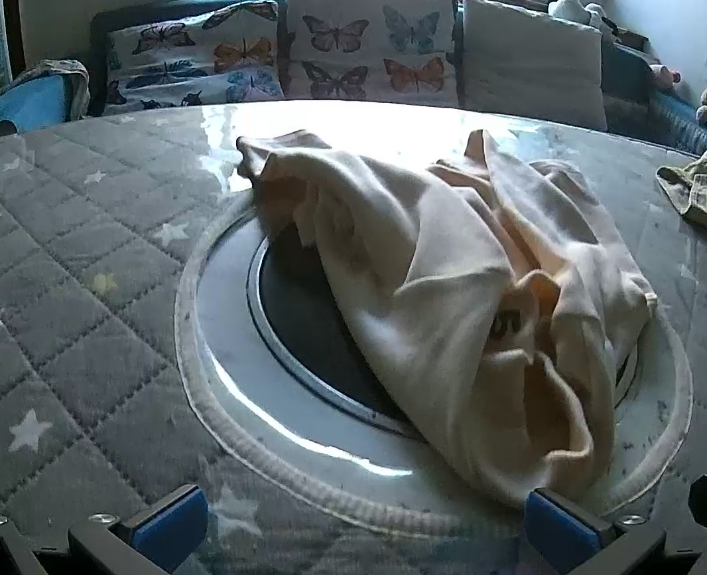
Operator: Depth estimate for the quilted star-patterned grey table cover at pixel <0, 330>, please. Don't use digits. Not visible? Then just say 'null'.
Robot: two hundred thirty-four millimetres
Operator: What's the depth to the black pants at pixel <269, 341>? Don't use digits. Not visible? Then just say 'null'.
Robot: null
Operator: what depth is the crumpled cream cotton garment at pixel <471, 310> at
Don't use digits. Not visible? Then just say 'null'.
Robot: two hundred fourteen millimetres
